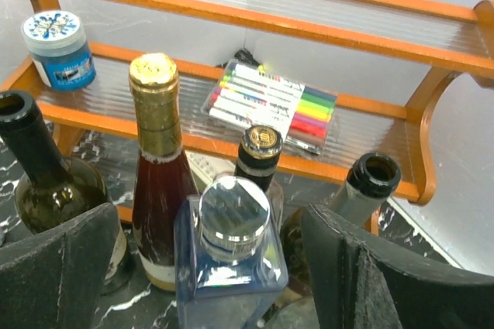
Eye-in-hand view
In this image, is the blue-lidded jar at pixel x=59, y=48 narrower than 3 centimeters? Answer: No.
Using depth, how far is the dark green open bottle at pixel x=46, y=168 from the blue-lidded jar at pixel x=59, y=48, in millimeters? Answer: About 181 millimeters.
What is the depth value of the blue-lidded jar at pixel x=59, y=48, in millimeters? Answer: About 360 millimeters.
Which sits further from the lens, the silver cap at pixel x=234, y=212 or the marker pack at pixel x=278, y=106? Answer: The marker pack.
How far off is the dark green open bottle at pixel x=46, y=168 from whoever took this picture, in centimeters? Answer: About 25 centimeters.
